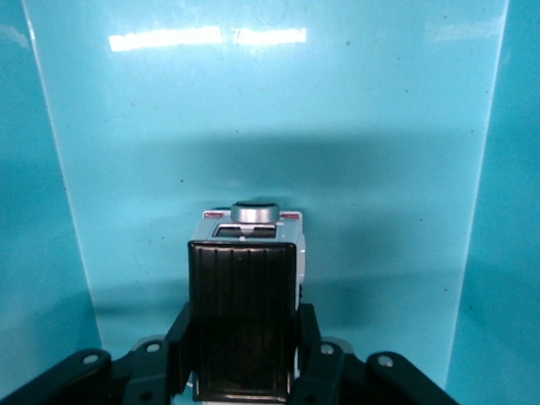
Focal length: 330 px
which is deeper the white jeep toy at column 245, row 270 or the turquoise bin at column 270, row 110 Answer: the turquoise bin
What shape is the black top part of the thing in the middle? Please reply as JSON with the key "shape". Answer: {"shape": "rectangular"}
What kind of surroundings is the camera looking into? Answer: It is looking into a container with smooth, shiny turquoise walls.
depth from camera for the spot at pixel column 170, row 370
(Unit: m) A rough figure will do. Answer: 0.11 meters
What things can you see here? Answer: A toy vehicle, black gripper fingers, a blue container
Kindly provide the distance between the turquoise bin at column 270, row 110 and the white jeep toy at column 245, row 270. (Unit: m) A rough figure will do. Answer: 0.08 meters
